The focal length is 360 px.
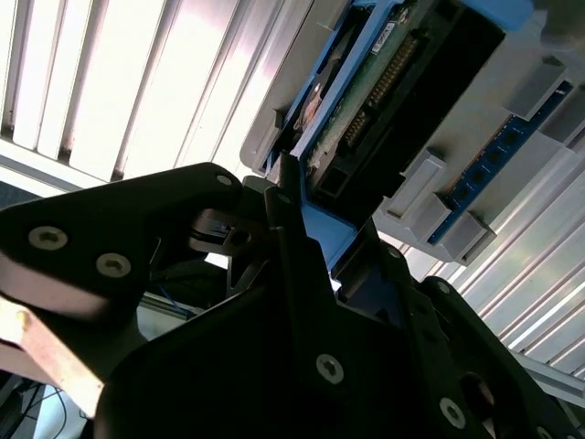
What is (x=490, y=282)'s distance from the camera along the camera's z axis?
1.096 feet

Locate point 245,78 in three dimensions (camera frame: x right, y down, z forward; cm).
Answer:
(-3.1, -9.4, 24.3)

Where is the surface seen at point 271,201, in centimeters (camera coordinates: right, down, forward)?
(-0.6, -0.5, 10.6)

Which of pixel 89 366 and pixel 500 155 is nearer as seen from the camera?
pixel 89 366

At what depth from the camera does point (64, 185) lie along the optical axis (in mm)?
281

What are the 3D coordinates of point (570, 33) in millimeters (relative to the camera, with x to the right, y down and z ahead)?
(82, -54, 105)

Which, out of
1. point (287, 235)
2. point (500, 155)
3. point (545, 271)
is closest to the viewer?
point (287, 235)

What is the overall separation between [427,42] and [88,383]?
0.109m

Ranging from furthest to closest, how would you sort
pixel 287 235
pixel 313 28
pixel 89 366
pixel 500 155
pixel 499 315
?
1. pixel 499 315
2. pixel 500 155
3. pixel 313 28
4. pixel 287 235
5. pixel 89 366

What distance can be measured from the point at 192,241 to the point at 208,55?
17.6cm

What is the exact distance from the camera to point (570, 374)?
0.402 meters

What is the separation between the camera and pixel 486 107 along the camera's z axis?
0.815ft

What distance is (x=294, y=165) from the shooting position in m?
0.138

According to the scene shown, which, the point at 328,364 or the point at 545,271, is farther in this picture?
the point at 545,271

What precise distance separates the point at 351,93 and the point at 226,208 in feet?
0.182

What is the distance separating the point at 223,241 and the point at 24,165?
0.827 ft

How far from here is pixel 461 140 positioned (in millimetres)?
259

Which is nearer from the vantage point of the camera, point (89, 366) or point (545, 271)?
point (89, 366)

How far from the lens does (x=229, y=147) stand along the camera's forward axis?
10.51 inches

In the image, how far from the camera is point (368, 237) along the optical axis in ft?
0.409

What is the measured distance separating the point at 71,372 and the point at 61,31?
24.3cm

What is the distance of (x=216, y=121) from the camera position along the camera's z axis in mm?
257

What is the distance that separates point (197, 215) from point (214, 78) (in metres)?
0.173
